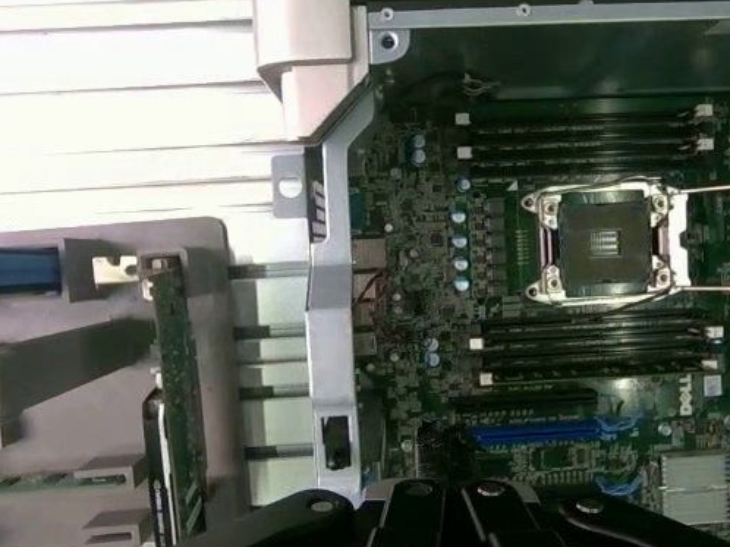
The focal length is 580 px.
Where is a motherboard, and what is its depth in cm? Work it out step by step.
Position in the image: (588, 280)
Endpoints: (584, 99), (588, 483)
Size in the image = √((588 - 584)² + (483 - 99)²) = 384 px
True size ≈ 24.3 cm
Distance = focal length × true size / size in the image = 580 × 24.3 / 384 = 36.7 cm
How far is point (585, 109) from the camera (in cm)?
35.8
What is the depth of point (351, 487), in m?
0.21
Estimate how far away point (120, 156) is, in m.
0.37
